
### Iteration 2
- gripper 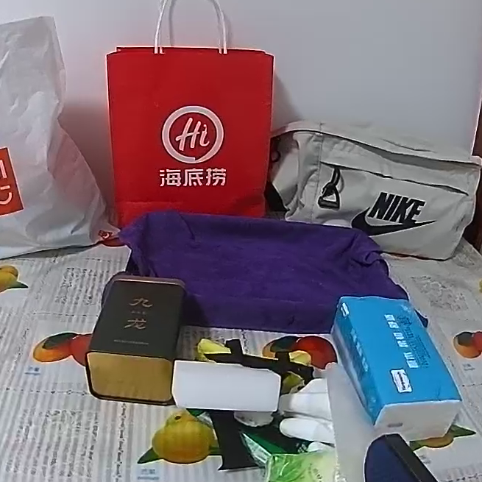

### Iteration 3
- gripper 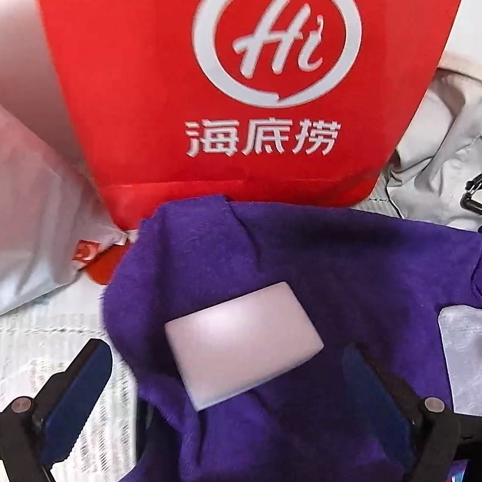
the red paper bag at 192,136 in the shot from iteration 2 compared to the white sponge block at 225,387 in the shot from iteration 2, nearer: the white sponge block
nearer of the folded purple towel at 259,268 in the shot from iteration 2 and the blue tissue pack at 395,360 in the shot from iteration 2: the blue tissue pack
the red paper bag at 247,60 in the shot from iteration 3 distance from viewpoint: 4.8 in
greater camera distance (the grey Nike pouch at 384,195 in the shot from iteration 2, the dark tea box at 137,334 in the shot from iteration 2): the grey Nike pouch
